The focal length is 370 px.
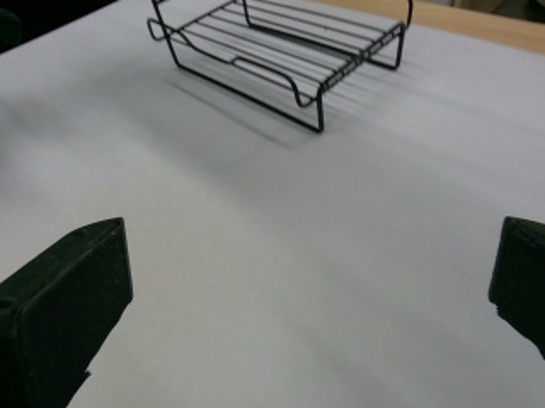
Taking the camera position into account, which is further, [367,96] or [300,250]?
[367,96]

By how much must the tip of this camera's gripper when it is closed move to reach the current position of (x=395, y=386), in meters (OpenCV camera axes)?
(0.047, 0.077, 0.055)

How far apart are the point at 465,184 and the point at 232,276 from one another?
15.9cm

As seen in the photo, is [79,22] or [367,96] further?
[79,22]

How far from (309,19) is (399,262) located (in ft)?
1.064

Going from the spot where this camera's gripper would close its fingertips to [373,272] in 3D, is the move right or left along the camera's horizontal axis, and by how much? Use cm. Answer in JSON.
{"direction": "right", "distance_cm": 4.7}

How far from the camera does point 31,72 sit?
433 millimetres

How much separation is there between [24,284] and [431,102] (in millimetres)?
304

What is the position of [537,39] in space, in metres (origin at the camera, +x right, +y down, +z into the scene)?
(0.253, -0.157, 0.349)

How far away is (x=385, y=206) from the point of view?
23.5 centimetres

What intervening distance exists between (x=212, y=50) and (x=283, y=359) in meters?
0.339

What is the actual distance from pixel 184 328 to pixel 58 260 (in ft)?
0.470

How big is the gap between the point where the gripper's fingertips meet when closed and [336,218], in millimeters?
125

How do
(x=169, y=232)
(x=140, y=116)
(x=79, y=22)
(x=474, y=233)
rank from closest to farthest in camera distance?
(x=474, y=233)
(x=169, y=232)
(x=140, y=116)
(x=79, y=22)

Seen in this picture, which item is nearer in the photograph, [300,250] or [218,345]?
[218,345]

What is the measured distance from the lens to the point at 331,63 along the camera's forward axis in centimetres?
35.2

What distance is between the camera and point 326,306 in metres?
0.197

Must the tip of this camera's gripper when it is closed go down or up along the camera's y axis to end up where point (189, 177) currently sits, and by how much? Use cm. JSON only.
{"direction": "up", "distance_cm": 2.6}

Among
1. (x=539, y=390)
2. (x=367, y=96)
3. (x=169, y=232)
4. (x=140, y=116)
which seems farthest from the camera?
(x=140, y=116)

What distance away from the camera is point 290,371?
178 mm

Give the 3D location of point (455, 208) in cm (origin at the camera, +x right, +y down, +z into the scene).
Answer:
(11.3, 0.3, 22.7)

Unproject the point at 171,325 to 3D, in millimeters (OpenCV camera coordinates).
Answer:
(-55, 67, 202)

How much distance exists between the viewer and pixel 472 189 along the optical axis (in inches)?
9.20

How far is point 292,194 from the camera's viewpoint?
0.252 m

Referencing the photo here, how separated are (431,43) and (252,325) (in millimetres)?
313

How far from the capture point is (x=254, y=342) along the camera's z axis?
0.190m

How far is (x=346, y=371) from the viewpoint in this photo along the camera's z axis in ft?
0.573
